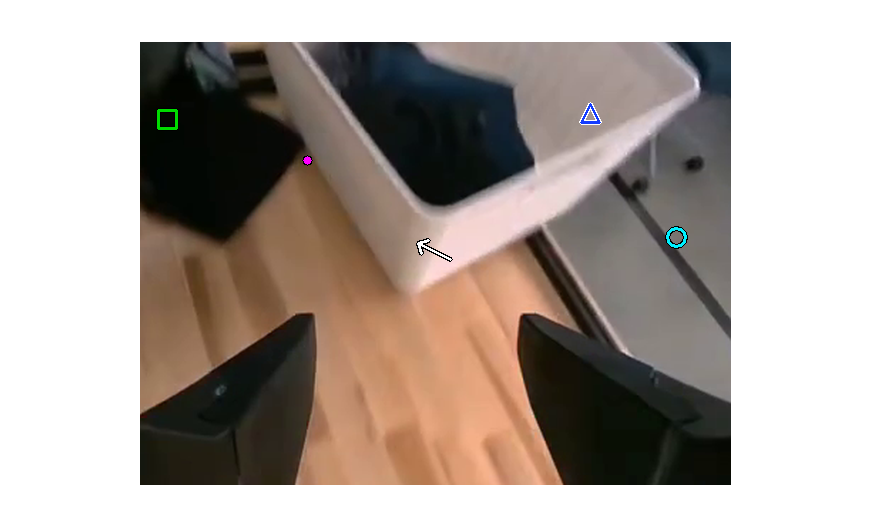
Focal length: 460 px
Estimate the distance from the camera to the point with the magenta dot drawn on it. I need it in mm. 587 mm
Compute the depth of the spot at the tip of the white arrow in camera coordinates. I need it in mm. 389 mm
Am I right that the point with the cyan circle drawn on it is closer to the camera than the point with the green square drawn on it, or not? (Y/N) N
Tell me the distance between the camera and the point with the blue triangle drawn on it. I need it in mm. 539 mm
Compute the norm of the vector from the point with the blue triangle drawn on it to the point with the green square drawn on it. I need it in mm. 509 mm
